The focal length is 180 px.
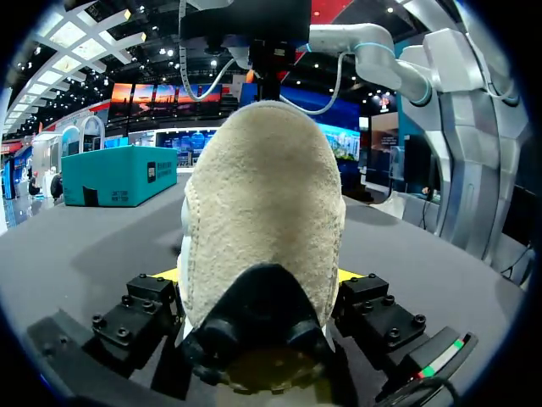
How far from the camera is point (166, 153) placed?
1.694 feet

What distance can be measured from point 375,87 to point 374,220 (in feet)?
18.697

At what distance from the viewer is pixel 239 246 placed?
0.061 m

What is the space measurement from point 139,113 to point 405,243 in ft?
20.719

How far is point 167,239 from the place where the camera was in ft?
0.696

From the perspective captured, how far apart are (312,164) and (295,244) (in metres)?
0.032

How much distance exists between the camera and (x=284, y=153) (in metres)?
0.067

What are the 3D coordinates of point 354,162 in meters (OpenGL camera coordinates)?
(1.500, 0.691, -2.725)

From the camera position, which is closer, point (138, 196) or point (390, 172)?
point (138, 196)

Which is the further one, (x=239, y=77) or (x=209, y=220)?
(x=239, y=77)

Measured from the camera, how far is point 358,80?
395.0 cm

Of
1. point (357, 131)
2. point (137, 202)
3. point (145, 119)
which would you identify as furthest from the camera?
point (145, 119)

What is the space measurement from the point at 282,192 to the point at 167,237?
0.702 ft

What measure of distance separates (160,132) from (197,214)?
5.715 metres

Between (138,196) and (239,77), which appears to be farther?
(239,77)

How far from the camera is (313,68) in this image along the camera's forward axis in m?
4.178

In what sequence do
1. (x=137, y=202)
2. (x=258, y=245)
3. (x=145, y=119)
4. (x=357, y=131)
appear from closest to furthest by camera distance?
1. (x=258, y=245)
2. (x=137, y=202)
3. (x=357, y=131)
4. (x=145, y=119)

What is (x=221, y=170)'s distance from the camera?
66 mm

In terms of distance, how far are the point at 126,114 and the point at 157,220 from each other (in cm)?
627.9

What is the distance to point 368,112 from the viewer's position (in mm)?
4218

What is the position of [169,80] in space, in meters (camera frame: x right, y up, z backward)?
(-2.983, 3.816, -3.995)

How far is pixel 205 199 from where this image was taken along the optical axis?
0.065 m

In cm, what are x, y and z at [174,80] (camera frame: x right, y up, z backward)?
(-283.8, 379.8, -403.2)
